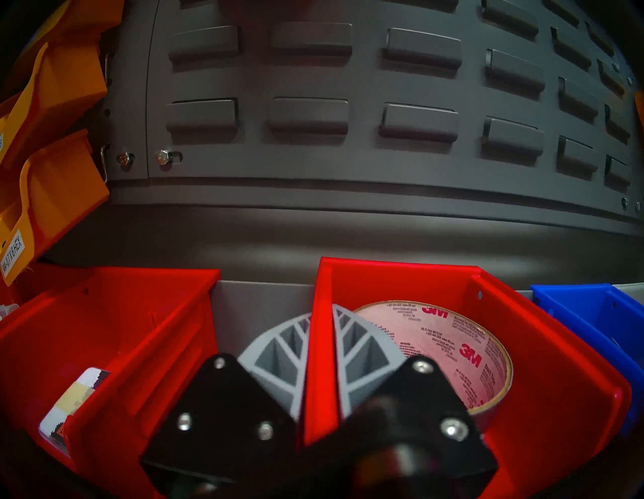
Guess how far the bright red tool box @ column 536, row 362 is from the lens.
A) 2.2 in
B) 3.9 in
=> B)
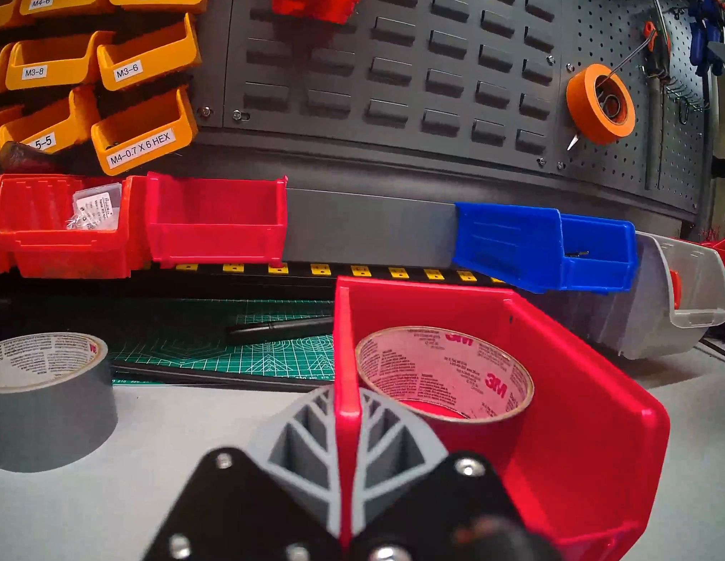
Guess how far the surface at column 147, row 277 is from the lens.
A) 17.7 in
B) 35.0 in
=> A)
